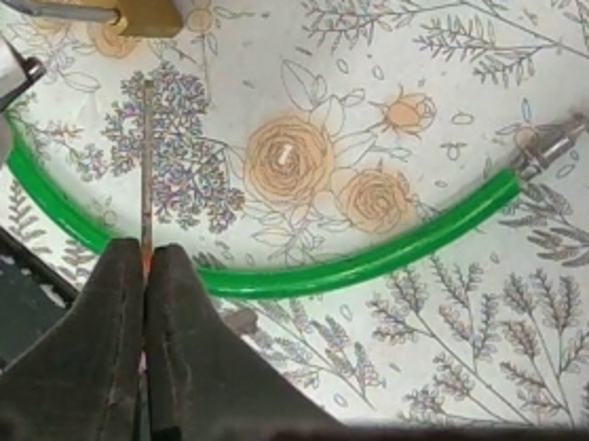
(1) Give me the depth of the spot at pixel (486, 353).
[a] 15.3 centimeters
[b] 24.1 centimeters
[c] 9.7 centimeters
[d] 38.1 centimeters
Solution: [d]
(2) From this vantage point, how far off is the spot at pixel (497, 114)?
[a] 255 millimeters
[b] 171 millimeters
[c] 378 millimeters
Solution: [c]
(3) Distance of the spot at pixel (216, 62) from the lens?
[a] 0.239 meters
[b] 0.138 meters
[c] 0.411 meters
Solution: [c]
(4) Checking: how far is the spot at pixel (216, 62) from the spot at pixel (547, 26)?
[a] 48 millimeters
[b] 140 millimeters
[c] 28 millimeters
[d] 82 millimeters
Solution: [b]
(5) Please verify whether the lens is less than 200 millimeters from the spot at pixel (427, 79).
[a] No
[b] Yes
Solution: [a]
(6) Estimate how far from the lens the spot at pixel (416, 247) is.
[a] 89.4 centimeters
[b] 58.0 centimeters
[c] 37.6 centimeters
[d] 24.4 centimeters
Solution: [c]
